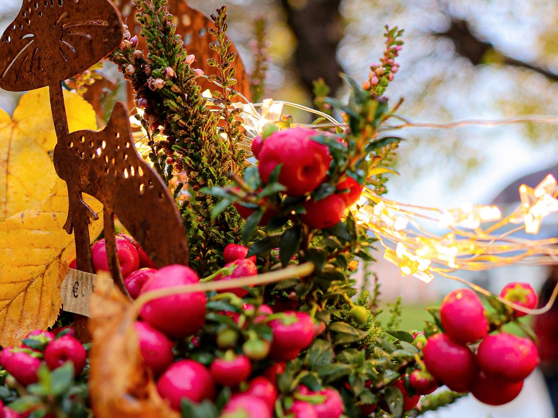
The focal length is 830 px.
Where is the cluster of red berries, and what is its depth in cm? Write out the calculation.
Position in the image: (301, 175)
Endpoints: (263, 132), (342, 217)
Size in pixels = √((342 - 263)² + (217 - 132)²) = 116 px
Real size ≈ 1.9 cm
Distance from the camera = focal length × real size / size in pixels = 830 × 1.9 / 116 = 13.6 cm
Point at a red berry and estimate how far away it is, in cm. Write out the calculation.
Position in the image: (175, 305)
Endpoints: (167, 266), (181, 336)
Size in pixels = √((181 - 167)² + (336 - 266)²) = 71 px
Real size ≈ 1.1 cm
Distance from the camera = focal length × real size / size in pixels = 830 × 1.1 / 71 = 12.9 cm
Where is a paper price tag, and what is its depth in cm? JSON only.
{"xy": [78, 292], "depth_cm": 15.1}
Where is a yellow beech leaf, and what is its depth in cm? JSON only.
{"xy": [19, 272], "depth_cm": 16.2}
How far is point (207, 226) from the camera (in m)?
0.16
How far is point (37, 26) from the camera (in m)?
0.16
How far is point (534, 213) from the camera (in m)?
0.15
